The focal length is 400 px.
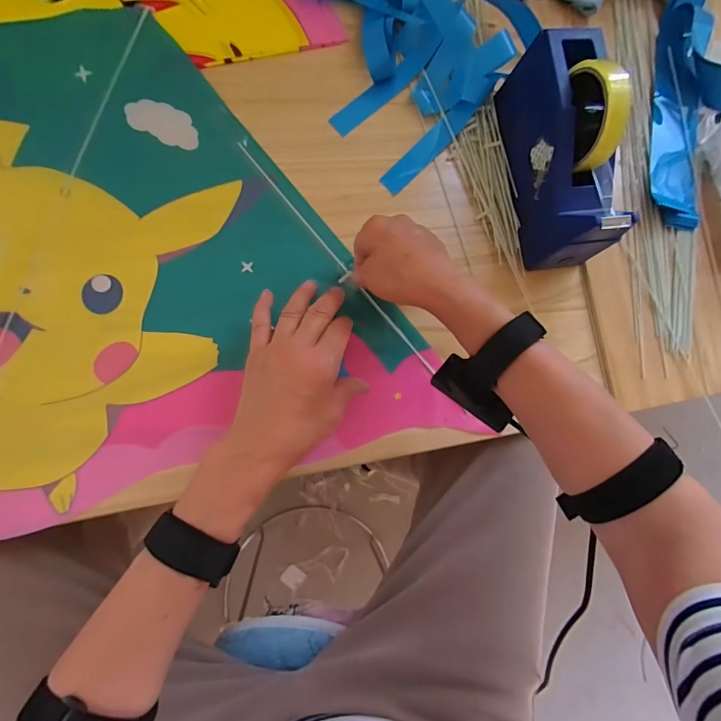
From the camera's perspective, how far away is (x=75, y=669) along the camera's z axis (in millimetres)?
232

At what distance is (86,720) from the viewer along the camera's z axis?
0.219m

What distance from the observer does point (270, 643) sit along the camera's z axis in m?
0.435

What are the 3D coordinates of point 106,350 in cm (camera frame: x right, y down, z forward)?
(-23.5, -0.9, 37.4)

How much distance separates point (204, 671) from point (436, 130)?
0.577m

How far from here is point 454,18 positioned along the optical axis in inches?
16.83

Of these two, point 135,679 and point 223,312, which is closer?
point 135,679

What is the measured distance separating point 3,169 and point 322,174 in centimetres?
29.4

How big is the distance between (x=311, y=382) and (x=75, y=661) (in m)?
0.216

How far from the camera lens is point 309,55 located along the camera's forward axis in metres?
0.432

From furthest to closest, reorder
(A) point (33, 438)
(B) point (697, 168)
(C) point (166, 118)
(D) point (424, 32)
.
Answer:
(B) point (697, 168) → (D) point (424, 32) → (C) point (166, 118) → (A) point (33, 438)

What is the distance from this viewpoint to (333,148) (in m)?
0.427

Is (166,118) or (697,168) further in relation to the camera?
(697,168)

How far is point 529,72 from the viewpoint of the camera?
0.395 metres

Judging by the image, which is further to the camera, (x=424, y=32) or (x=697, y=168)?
(x=697, y=168)

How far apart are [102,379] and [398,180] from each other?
1.160 feet

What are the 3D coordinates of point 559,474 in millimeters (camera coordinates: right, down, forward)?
(134, 77, 272)

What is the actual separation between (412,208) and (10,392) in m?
0.421

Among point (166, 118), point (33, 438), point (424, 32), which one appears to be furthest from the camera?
point (424, 32)

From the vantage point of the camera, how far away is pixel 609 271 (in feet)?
1.486

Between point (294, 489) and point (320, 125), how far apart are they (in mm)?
687

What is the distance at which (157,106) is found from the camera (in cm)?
39.8

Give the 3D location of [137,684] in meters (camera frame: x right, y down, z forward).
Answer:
(-0.131, 0.190, 0.237)
